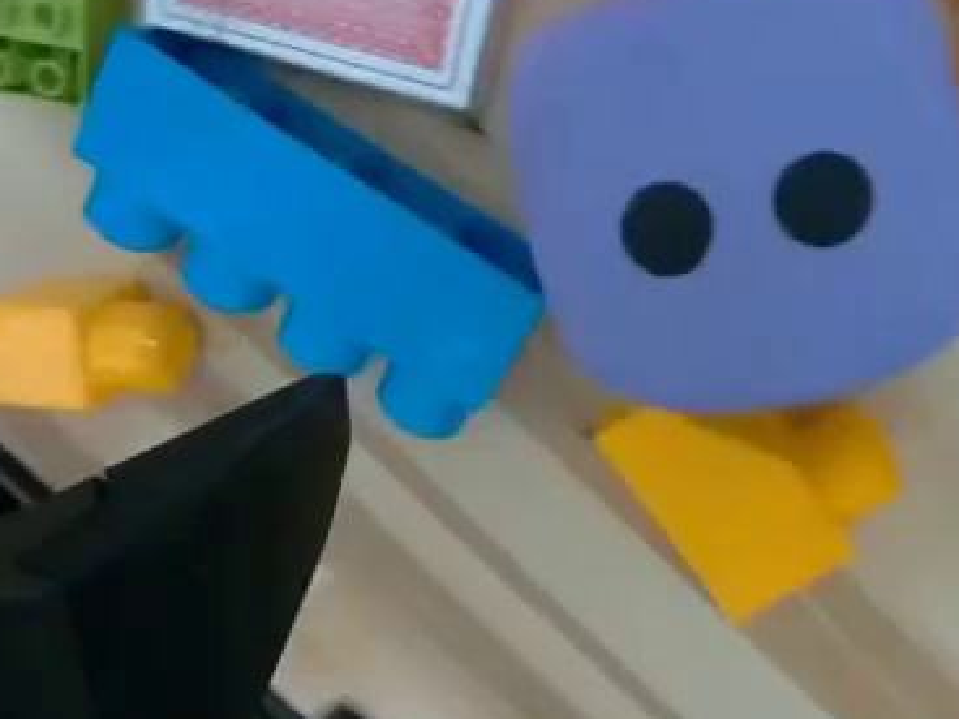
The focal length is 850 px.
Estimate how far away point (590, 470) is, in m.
0.252
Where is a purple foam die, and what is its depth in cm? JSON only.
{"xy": [744, 144], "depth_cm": 14.6}
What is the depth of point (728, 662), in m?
0.261
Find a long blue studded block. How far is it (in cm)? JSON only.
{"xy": [314, 222], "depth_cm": 21.5}
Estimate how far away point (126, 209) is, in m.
0.227
